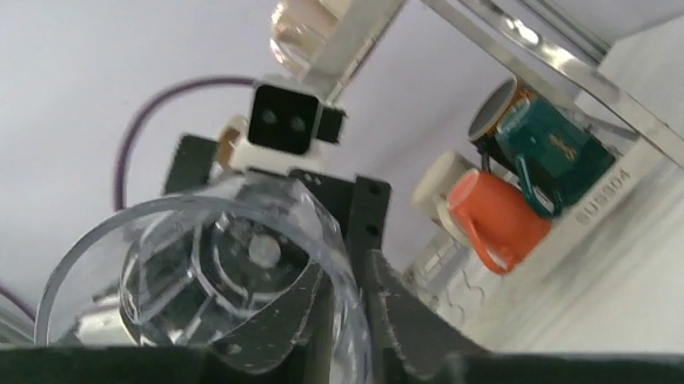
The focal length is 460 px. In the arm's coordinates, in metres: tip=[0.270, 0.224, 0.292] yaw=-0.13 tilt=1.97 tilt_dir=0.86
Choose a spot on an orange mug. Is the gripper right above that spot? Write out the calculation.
Orange mug: at (497, 217)
Going straight down, the gripper lands: below the image
Offset right in the image: about 0.046 m
Offset up in the image: about 0.354 m
Image right, in the arm's axes = (cos(yaw), sin(yaw)) = (cos(-0.13), sin(-0.13)) = (0.992, -0.130)
Image up, in the arm's axes = (-sin(yaw), cos(yaw)) = (0.130, 0.992)
Move = offset right * image right + offset up * image up = 0.046 * (0.992, -0.130) + 0.354 * (0.130, 0.992) = (0.092, 0.345) m
Goal = tip + move = (0.270, 0.224) + (0.092, 0.345) = (0.362, 0.569) m
Length of the move = sqrt(0.092^2 + 0.345^2) = 0.357 m
Lined up (within 0.02 m)? 0.357 >= 0.02, so no
